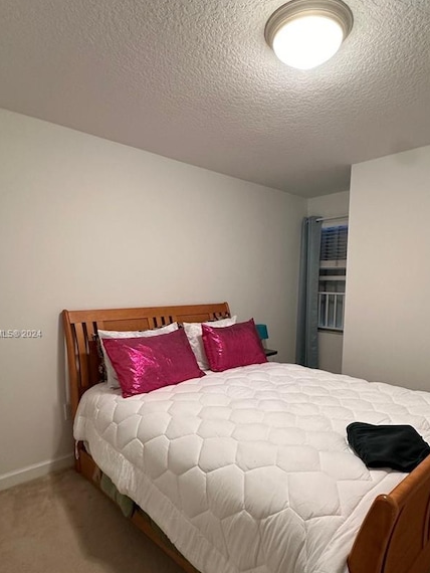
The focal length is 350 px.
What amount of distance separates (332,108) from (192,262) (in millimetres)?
1683

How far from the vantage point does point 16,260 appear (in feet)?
7.98

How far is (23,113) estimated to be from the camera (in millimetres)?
2507

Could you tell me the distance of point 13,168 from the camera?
96.8 inches

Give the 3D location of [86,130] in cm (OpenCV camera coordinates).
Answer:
(-91, -109, 274)

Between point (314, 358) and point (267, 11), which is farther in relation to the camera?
point (314, 358)

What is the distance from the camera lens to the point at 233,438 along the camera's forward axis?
59.7 inches

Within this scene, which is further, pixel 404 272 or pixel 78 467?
pixel 404 272

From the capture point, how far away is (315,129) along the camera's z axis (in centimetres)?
265

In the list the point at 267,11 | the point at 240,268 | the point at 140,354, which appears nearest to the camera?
the point at 267,11

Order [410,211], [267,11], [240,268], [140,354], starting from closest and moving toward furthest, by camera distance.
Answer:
[267,11]
[140,354]
[410,211]
[240,268]

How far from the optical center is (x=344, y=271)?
4141 mm

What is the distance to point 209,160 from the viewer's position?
3.31 m

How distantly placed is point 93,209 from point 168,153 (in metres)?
0.83

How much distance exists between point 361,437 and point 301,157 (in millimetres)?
2506

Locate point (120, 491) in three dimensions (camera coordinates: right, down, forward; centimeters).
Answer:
(-50, 109, 173)

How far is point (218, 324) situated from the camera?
3150 mm

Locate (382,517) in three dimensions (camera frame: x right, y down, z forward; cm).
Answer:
(44, 61, 82)

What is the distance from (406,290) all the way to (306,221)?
1723mm

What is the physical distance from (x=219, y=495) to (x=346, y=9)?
202cm

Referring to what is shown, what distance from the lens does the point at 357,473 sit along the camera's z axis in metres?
1.23

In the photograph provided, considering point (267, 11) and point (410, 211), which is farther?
point (410, 211)

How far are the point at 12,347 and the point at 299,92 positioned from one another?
243 cm
